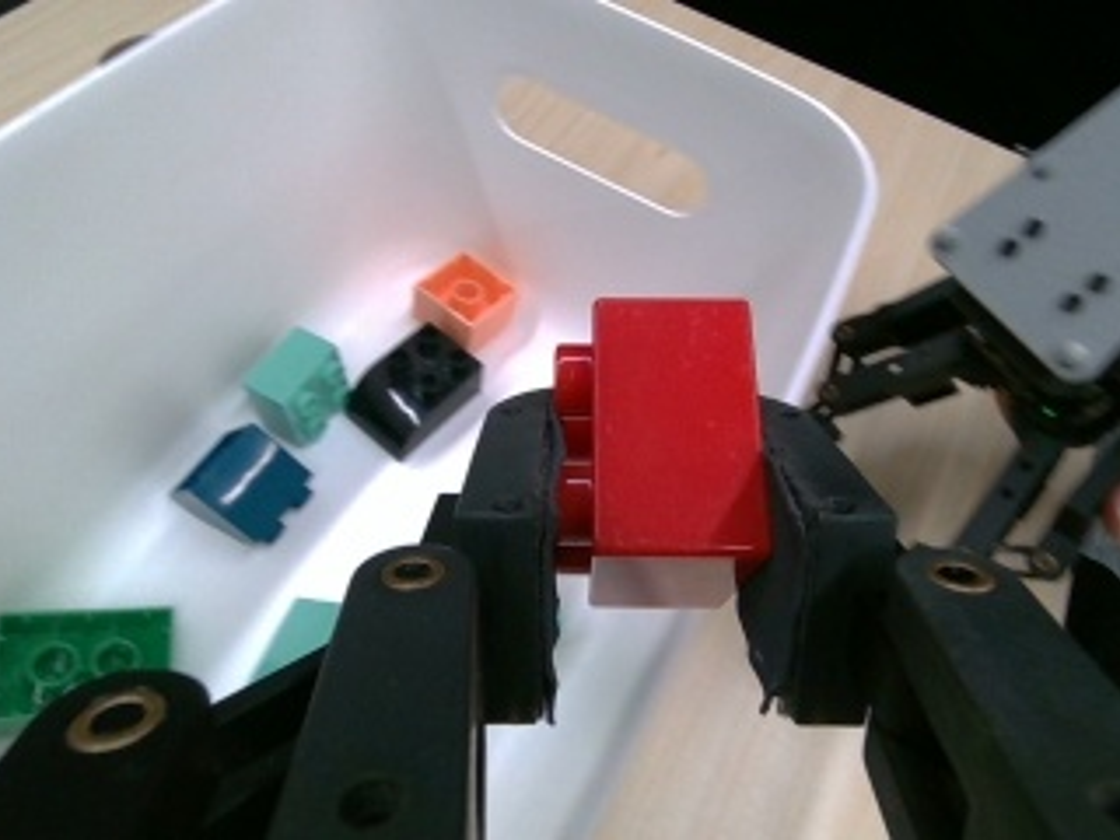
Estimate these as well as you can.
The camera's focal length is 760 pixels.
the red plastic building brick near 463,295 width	3.8cm.
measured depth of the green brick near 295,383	27.4cm.
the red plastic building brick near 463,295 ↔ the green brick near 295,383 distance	8.3cm.
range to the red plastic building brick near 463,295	32.4cm.
